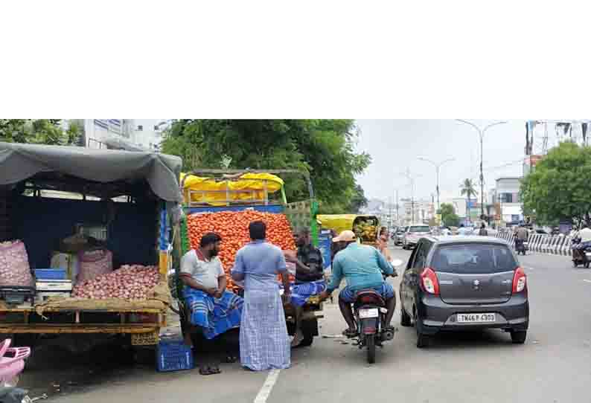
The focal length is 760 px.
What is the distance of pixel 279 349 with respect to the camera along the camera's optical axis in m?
8.95

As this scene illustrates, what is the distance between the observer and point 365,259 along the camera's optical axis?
9.30m

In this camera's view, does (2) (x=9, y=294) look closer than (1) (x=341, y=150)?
Yes

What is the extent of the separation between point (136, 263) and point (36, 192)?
1857 millimetres

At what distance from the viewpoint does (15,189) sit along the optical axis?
430 inches

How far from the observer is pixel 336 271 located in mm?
9461

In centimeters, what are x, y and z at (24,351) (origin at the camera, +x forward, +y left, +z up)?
(606, 217, -120)

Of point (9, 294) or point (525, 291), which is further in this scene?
point (525, 291)

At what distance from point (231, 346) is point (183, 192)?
3.60 metres

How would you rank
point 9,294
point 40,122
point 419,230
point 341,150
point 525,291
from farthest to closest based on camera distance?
point 419,230 → point 341,150 → point 40,122 → point 525,291 → point 9,294

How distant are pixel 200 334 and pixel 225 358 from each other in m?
0.50

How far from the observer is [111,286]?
873 cm

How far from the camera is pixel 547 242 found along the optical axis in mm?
44688

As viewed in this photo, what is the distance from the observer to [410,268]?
11.9 meters

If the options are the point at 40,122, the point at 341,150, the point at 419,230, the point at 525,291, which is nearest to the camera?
the point at 525,291

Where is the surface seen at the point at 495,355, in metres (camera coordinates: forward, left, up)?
(9.42, -2.49, -1.92)

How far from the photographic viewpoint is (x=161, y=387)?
26.9ft

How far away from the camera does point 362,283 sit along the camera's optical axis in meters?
9.23

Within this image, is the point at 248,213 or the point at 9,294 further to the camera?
the point at 248,213

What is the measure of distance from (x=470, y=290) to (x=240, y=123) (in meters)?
17.6

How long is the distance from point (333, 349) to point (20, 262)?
4.32m

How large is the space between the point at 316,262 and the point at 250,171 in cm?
257

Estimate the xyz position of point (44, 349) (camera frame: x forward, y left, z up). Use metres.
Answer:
(11.10, 3.68, -2.18)
